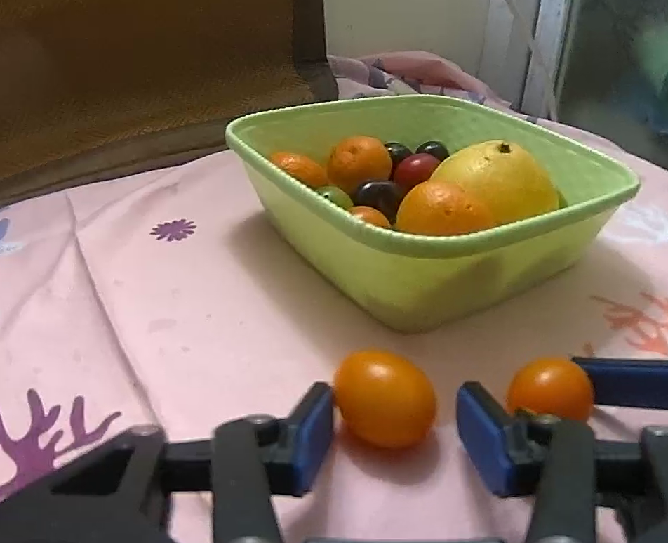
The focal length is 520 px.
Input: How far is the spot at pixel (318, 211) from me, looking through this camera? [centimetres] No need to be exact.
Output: 19 cm
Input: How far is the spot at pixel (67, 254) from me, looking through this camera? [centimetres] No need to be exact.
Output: 24 cm
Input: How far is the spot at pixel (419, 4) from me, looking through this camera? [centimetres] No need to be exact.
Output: 54 cm
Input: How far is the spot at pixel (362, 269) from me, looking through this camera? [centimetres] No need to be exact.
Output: 19 cm
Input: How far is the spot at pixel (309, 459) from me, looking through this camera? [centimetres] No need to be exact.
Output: 11 cm
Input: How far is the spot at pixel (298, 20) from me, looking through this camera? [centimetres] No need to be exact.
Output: 45 cm
